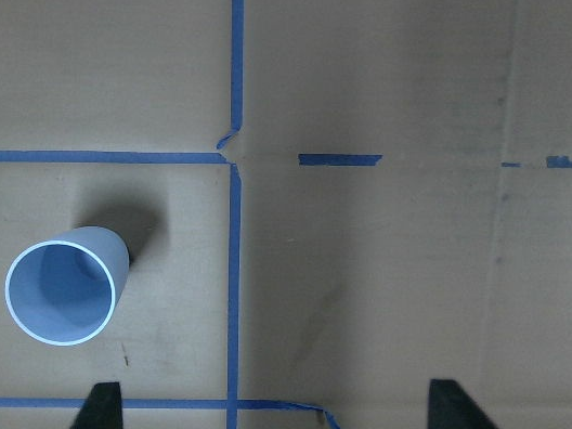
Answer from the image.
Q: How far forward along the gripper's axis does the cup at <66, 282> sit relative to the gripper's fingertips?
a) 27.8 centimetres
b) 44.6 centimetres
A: a) 27.8 centimetres
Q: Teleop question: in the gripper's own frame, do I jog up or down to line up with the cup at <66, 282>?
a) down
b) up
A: a) down
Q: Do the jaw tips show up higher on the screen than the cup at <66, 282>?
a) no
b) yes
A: a) no
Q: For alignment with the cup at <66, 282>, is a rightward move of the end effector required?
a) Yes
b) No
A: b) No
